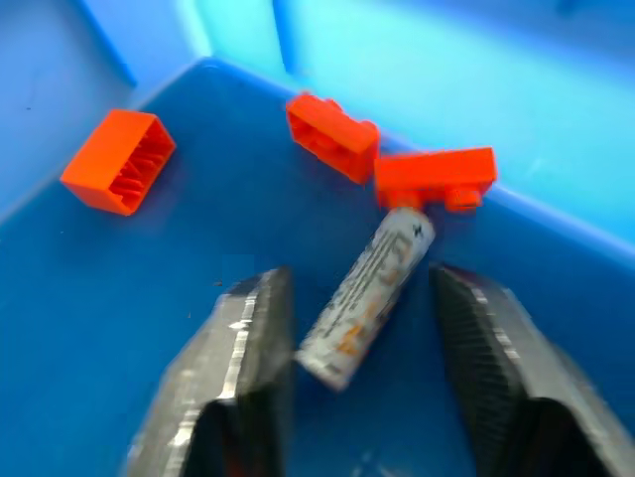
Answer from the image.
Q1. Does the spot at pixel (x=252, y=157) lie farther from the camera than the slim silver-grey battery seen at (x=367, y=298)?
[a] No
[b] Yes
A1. b

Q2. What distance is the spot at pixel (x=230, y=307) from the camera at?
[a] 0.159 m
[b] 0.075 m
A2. b

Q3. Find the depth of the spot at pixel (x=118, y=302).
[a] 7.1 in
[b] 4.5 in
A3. b

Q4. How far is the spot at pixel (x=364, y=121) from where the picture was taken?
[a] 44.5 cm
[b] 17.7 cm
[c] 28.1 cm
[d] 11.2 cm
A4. d

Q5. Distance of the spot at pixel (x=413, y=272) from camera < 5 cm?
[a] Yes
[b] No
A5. b

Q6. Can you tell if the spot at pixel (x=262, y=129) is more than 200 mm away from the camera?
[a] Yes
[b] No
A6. b

